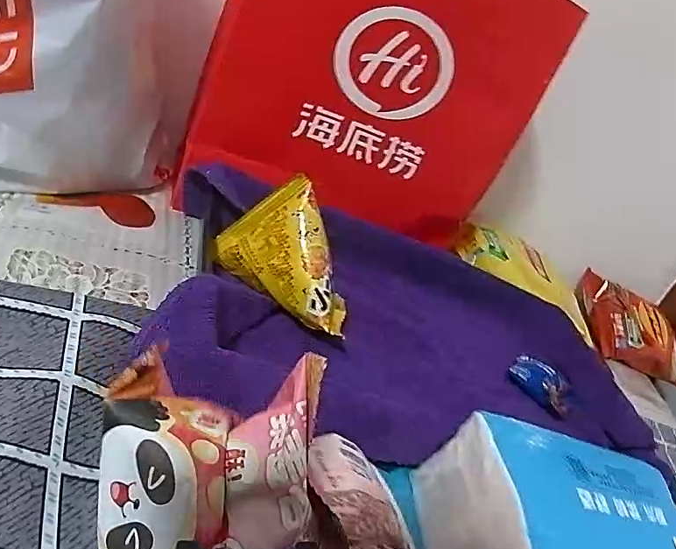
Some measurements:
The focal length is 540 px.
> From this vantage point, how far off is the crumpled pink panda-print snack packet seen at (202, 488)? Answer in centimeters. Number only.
10.8
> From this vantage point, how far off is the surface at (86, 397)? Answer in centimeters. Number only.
19.0
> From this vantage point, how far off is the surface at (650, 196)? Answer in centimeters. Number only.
60.0
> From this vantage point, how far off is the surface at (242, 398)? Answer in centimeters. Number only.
19.6
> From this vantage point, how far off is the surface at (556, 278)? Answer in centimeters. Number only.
54.2
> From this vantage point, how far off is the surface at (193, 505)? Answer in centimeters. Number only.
10.7
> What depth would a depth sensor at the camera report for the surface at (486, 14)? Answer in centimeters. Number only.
34.5
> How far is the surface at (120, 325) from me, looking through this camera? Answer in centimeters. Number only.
23.1
